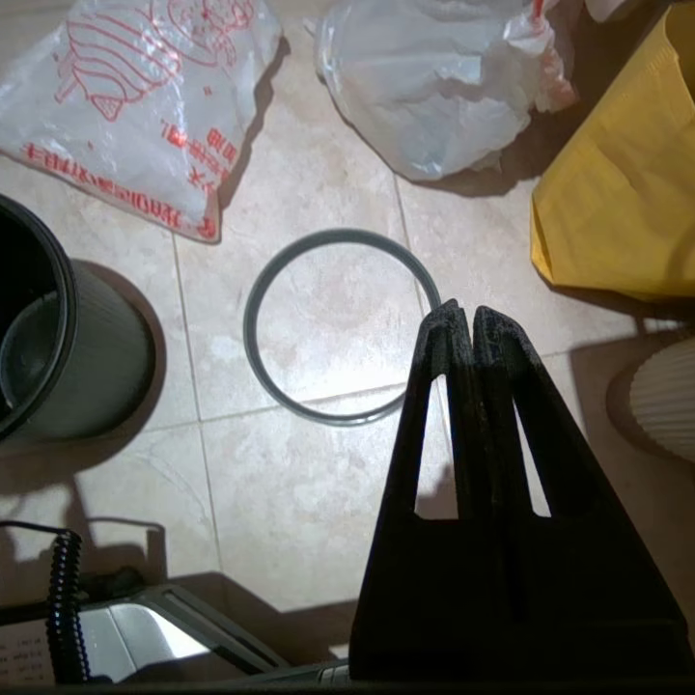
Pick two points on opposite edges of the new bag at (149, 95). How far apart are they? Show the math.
True size ≈ 28.1 cm
Edge pixels: (23, 55), (250, 127)
Size in the image = √((250 - 23)² + (127 - 55)²) = 238 px
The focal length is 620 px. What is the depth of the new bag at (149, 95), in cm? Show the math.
Distance from the camera = focal length × true size / size in the image = 620 × 28.1 / 238 = 73.2 cm
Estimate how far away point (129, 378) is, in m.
0.72
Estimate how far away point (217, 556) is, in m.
0.76
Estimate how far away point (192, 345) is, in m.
0.80
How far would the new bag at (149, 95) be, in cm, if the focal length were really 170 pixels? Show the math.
Distance from the camera = focal length × true size / size in the image = 170 × 28.1 / 238 = 20.1 cm
